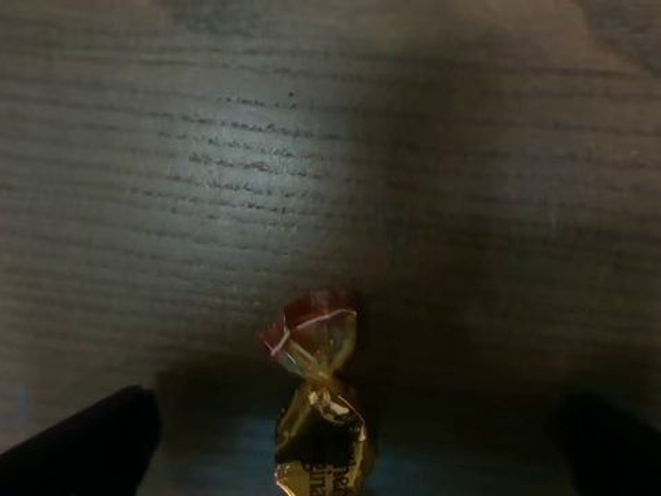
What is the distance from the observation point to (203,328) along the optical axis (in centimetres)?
10.2

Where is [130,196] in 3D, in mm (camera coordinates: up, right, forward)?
(11, -43, 100)

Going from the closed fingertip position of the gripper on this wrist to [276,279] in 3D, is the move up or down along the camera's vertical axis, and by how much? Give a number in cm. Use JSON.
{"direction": "up", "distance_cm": 2.5}

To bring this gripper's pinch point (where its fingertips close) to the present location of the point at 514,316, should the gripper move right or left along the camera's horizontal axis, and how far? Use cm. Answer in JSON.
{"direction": "right", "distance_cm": 3.2}

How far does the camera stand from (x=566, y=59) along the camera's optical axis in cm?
8.5

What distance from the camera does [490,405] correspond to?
9.7cm

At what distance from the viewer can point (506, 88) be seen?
8.8 centimetres

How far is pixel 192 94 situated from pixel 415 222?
53 millimetres

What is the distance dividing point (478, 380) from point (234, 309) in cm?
5.6

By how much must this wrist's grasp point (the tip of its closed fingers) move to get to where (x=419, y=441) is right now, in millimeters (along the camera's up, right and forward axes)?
(-12, 13, 1)

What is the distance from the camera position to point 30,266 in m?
0.105

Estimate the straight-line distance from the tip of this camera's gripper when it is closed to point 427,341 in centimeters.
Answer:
1.8

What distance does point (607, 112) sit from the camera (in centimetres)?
8.6

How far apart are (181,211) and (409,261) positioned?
50mm

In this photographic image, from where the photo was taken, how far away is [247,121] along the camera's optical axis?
95mm

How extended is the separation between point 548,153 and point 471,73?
0.073ft

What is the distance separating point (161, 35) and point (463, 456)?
11.1 centimetres

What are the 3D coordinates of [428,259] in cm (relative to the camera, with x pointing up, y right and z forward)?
(-0.2, 2.1, 9.4)

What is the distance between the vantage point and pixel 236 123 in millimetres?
95

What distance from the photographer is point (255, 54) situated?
92 millimetres

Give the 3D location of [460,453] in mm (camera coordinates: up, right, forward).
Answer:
(-47, 30, 100)

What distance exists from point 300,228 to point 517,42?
0.187ft
